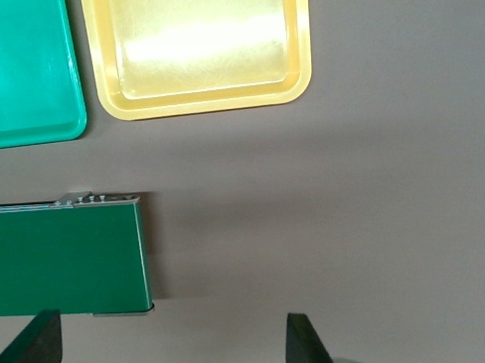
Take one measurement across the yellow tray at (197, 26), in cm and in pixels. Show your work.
Physical size ≈ 26.4 cm
Opposite edges: (88, 31), (308, 21)
Size in the image = √((308 - 88)² + (31 - 21)²) = 220 px
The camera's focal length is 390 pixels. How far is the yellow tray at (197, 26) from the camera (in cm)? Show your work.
Distance = focal length · physical size / size in the image = 390 · 26.4 / 220 = 46.8 cm
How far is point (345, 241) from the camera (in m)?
0.53
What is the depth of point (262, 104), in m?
0.47
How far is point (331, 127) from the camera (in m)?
0.50
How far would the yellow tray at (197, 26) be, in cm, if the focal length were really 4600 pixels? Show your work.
Distance = focal length · physical size / size in the image = 4600 · 26.4 / 220 = 552.0 cm
